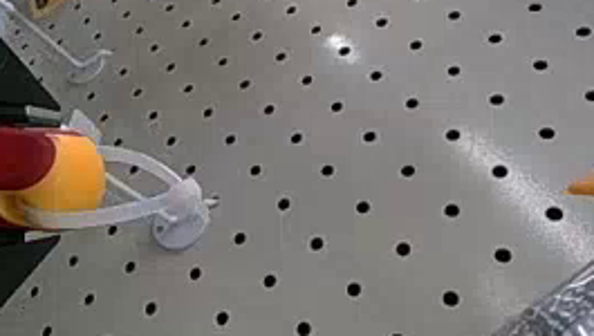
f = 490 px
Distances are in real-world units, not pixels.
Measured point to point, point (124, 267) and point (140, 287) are 1.7 centimeters apart.
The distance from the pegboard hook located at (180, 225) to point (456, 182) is 14.3 centimeters.
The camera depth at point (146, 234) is 27.0 centimeters.
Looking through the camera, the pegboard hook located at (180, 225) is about 26.2 centimeters away.
